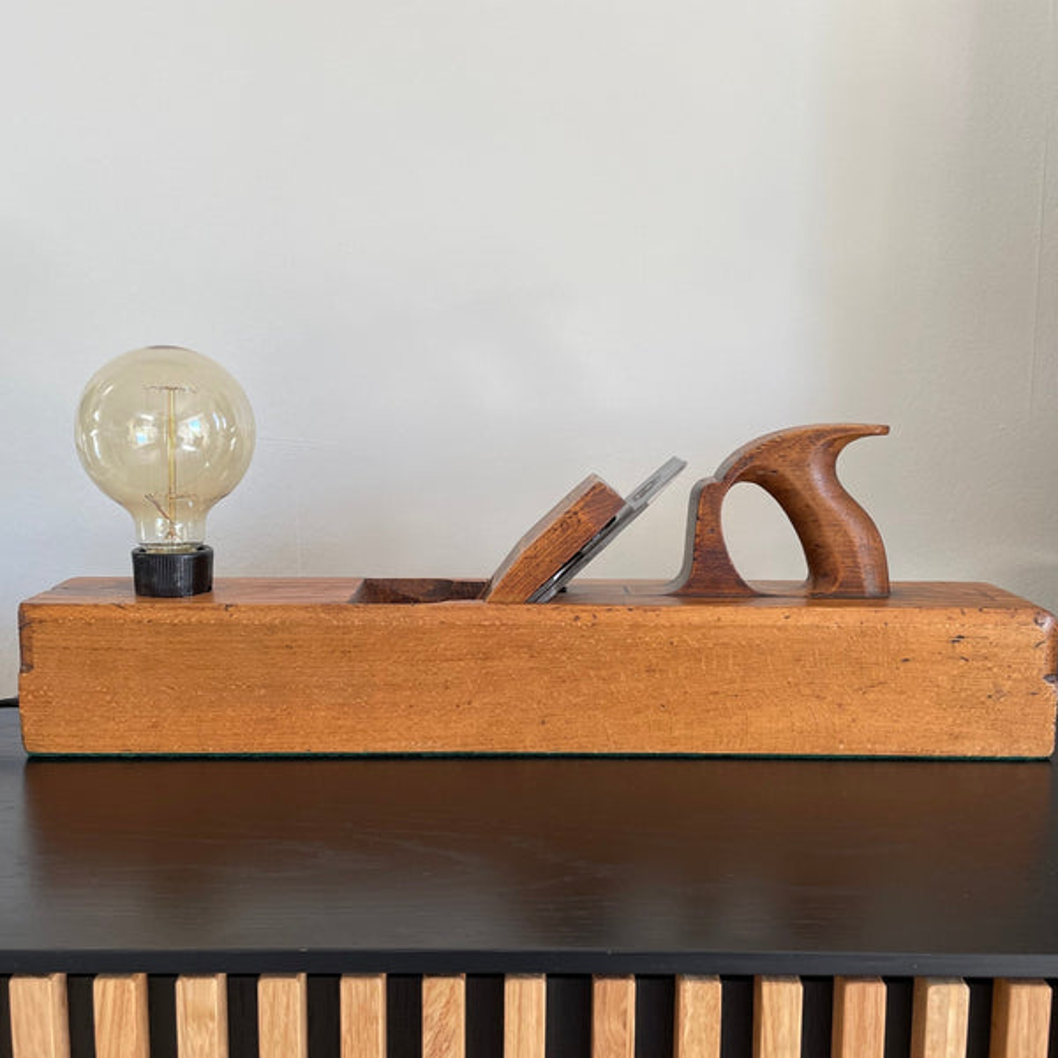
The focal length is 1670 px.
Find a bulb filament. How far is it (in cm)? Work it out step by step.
Location: (170, 464)
Edge pixels: (168, 538), (171, 387)
Size in the image = sqrt((171 - 168)^2 + (538 - 387)^2) = 151 px
Physical size ≈ 8.1 cm
Depth = focal length * physical size / size in the image = 1670 * 8.1 / 151 = 89.6 cm
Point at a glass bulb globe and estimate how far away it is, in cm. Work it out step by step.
Location: (164, 441)
Edge pixels: (150, 348), (182, 551)
Size in the image = sqrt((182 - 150)^2 + (551 - 348)^2) = 206 px
Physical size ≈ 10.9 cm
Depth = focal length * physical size / size in the image = 1670 * 10.9 / 206 = 88.4 cm
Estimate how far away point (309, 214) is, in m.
1.119
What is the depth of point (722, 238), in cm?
112.0
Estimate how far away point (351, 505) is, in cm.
115.1
